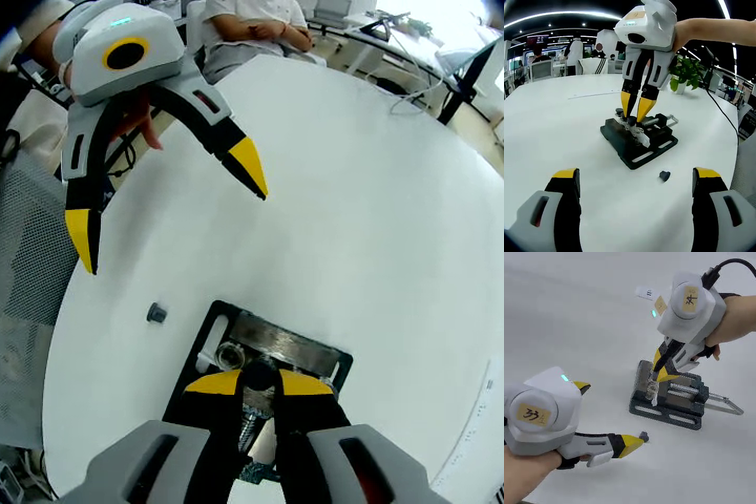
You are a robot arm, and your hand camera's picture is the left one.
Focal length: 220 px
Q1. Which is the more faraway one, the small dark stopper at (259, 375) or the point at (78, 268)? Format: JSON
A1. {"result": "point at (78, 268)"}

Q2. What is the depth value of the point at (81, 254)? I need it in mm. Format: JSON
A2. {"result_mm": 124}

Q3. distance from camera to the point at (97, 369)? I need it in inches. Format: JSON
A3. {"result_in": 6.8}

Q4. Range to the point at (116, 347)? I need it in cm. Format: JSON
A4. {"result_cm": 18.1}

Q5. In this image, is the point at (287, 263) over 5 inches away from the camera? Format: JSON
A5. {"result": true}

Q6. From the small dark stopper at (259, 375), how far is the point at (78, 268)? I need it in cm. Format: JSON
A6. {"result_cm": 24.1}

